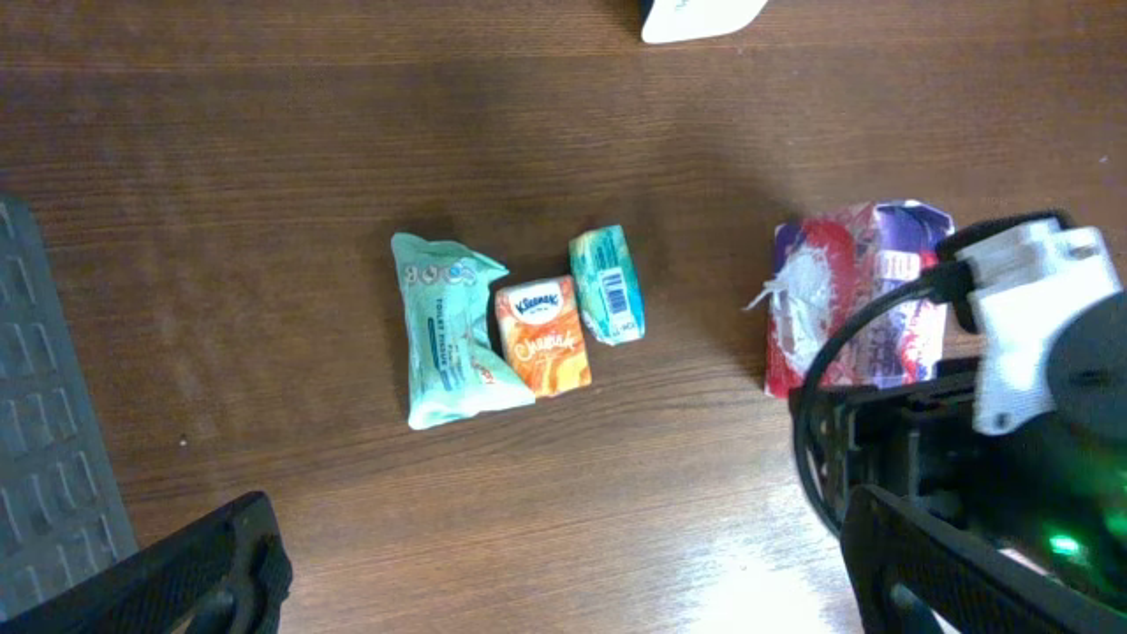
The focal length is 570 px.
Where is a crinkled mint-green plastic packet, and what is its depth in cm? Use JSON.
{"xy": [464, 381], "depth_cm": 35.4}
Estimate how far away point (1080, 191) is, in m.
0.504
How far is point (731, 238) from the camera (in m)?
0.436
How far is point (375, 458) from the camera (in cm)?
38.6
